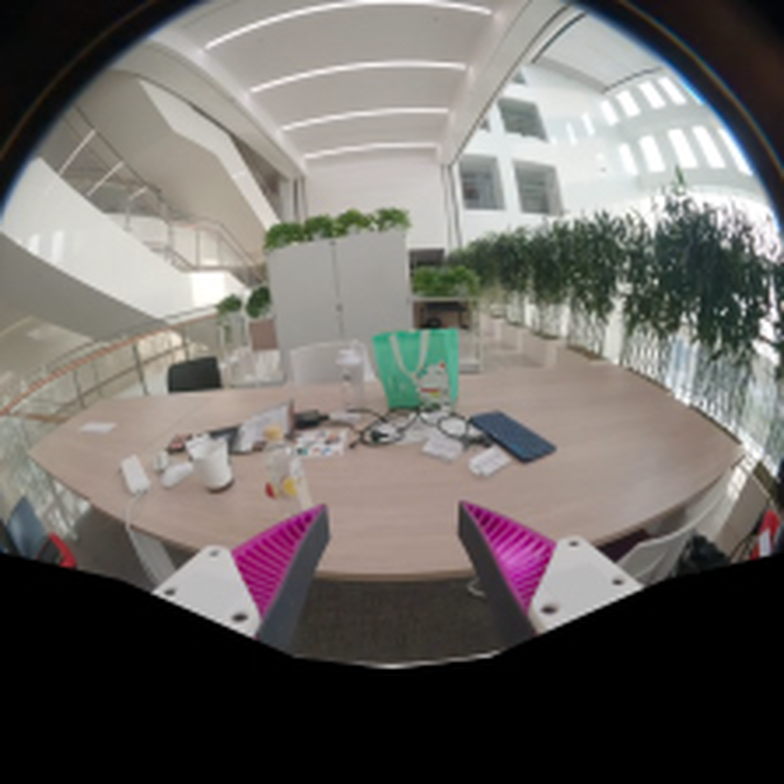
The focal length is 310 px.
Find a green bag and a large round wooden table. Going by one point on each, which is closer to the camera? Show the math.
Green bag: pixel (421, 365), depth: about 97.6 cm
Large round wooden table: pixel (386, 491), depth: about 63.2 cm
Comparison: 63.2 < 97.6
Closer to the camera: large round wooden table
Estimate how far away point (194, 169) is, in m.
3.782
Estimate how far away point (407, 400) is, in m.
1.032
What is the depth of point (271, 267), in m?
3.135
